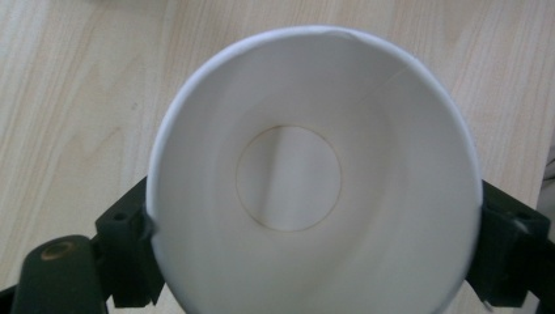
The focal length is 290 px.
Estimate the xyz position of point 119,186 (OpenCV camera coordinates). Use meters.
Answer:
(-0.086, 0.016, 0.153)

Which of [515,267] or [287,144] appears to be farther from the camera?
[287,144]

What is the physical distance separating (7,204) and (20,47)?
0.278 ft

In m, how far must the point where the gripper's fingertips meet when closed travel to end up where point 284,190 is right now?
0.03

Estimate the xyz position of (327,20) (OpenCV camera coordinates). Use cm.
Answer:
(2.8, -7.8, 16.0)

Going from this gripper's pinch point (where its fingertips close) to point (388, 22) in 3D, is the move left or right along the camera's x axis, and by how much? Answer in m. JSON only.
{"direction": "right", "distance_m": 0.053}

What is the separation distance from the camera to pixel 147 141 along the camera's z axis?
6.08 inches

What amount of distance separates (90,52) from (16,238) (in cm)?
10.7

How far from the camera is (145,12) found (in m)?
0.16

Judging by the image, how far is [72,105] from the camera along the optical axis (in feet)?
0.50

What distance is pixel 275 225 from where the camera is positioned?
0.15 metres

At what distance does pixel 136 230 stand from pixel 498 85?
0.642 ft

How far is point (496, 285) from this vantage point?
66 mm

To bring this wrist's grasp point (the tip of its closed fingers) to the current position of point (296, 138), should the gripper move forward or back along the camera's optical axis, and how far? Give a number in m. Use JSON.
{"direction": "forward", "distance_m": 0.031}

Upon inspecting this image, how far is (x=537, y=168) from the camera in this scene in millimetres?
161

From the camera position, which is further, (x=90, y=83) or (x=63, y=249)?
(x=90, y=83)

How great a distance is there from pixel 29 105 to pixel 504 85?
265 millimetres

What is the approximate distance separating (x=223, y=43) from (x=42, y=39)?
97mm

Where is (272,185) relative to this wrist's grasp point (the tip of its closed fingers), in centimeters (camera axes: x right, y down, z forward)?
(-1.2, 0.7, 3.2)

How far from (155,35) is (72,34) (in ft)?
0.15

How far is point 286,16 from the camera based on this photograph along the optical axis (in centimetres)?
15.9

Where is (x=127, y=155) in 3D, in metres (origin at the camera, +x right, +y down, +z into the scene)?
(-0.082, -0.001, 0.154)

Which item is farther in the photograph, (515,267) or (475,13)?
(475,13)

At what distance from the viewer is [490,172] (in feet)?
0.53

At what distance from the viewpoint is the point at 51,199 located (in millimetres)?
152
